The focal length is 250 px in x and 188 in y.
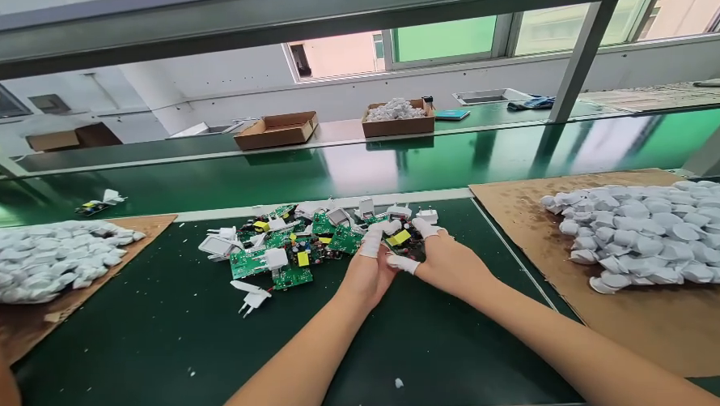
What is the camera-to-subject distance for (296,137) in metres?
0.906

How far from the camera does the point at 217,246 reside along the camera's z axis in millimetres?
388

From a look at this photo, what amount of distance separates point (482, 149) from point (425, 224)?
297.1 centimetres

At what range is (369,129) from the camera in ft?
2.813

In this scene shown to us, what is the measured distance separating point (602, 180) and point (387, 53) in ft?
6.577

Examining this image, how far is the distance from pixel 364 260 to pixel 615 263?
0.892 feet

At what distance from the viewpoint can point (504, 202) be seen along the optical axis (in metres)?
0.463

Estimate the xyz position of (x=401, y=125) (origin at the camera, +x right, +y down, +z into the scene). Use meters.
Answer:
(0.138, -0.341, 0.806)

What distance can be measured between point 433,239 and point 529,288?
0.488 ft

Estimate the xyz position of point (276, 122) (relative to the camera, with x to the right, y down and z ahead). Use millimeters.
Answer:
(-397, -509, 1172)

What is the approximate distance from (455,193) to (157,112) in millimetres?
2667

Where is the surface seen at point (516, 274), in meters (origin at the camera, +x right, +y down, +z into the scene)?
(0.202, 0.121, 0.336)

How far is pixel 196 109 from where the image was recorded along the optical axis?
8.216 feet

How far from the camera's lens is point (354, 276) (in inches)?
10.93

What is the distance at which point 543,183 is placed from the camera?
506mm

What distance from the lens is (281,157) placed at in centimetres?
100.2

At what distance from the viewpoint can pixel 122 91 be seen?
5.880ft

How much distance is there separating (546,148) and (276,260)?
1.014 meters
